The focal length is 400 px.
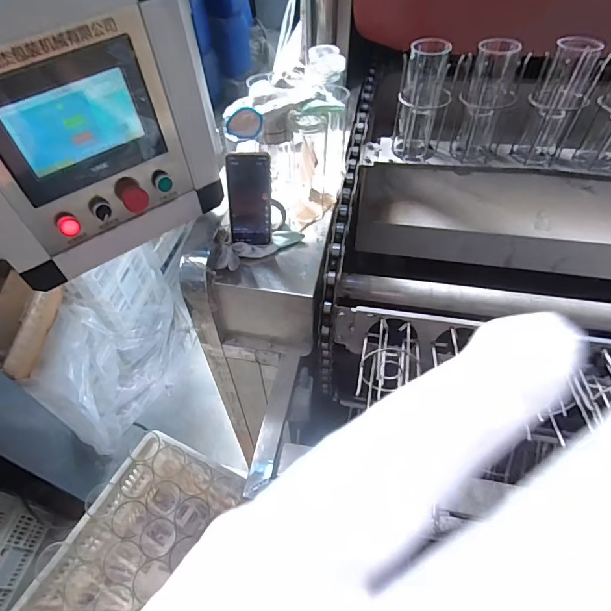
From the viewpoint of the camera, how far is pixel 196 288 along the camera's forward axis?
2.272ft

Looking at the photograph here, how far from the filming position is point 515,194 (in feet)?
3.615

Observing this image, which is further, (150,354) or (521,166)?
(150,354)

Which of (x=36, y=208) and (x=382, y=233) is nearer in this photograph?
(x=36, y=208)

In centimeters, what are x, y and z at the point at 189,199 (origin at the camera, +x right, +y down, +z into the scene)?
(-20.8, -18.4, 71.3)

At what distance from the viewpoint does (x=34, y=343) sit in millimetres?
1307

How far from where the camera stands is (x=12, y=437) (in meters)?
1.029

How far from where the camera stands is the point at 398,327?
2.260 feet

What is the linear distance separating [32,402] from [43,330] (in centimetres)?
36.9

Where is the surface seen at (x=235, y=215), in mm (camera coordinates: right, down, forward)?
(-130, -157, 731)

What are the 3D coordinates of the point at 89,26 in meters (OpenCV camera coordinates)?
(-0.256, -0.325, 0.488)

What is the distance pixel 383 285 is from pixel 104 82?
57.5 cm

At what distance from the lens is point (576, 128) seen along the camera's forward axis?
2.603ft

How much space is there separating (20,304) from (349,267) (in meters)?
1.189

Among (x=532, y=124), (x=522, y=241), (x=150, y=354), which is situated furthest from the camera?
(x=150, y=354)

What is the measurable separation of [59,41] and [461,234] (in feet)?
2.801

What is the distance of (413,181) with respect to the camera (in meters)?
1.121

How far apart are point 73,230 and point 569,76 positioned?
0.863 meters

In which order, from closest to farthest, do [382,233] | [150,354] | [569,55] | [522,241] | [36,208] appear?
[36,208], [569,55], [522,241], [382,233], [150,354]

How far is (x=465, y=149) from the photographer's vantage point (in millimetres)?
846

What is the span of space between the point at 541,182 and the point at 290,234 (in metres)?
0.769

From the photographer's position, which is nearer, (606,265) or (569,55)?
(569,55)

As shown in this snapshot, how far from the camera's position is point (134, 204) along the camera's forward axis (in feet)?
2.020
